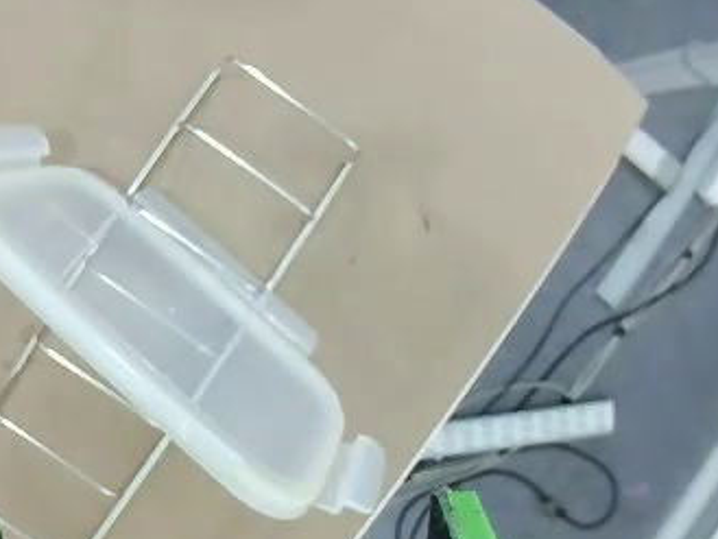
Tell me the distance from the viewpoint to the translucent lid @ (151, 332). 11.7 inches.
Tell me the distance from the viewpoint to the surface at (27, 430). 16.4 inches.
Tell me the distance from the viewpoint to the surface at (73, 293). 10.8 inches.
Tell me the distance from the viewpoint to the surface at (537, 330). 58.4 inches.
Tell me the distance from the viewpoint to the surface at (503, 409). 58.1 inches.
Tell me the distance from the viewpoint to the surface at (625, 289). 59.6 inches.
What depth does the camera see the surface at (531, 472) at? 58.7 inches.
